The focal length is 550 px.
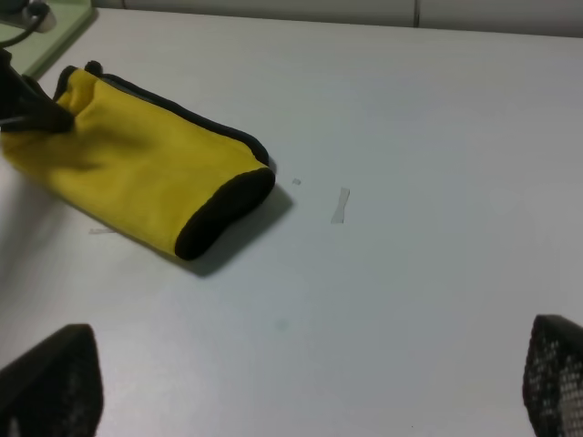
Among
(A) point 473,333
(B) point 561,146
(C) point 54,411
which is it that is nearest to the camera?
(C) point 54,411

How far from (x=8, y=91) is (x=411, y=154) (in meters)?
0.33

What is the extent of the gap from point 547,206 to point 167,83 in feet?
1.26

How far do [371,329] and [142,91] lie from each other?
12.85 inches

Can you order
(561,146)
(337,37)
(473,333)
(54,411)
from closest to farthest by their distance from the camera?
(54,411) → (473,333) → (561,146) → (337,37)

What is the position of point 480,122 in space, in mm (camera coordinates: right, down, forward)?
(165, -85, 493)

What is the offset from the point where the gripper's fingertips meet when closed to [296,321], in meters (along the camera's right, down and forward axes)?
(0.000, 0.042, 0.265)

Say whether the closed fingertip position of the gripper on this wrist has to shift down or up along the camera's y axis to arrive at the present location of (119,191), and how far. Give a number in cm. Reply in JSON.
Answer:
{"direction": "up", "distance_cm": 5.2}

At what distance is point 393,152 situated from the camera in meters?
0.48

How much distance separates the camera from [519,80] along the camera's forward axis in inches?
20.60

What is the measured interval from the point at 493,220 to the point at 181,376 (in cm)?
25.3

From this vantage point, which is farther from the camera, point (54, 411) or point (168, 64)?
point (168, 64)

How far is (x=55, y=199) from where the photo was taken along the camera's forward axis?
487 mm

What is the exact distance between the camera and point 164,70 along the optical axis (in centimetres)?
59.7

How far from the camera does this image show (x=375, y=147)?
48.8cm

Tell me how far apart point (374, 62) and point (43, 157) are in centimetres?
32.9

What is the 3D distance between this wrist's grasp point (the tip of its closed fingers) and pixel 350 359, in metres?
0.25

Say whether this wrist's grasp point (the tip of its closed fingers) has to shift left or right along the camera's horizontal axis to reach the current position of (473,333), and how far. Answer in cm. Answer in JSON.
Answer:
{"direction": "right", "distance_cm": 11.5}

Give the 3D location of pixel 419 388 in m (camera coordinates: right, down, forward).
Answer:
(0.078, 0.105, 0.346)

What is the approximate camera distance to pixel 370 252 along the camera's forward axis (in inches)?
16.37

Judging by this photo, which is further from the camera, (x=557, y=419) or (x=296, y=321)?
(x=296, y=321)

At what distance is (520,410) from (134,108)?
38.5 cm

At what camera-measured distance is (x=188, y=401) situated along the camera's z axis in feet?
1.17

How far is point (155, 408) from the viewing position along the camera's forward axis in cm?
35.6

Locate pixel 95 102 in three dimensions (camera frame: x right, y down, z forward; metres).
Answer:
(-0.180, -0.106, 0.507)

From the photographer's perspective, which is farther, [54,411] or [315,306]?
[315,306]

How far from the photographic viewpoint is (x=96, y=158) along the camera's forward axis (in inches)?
18.80
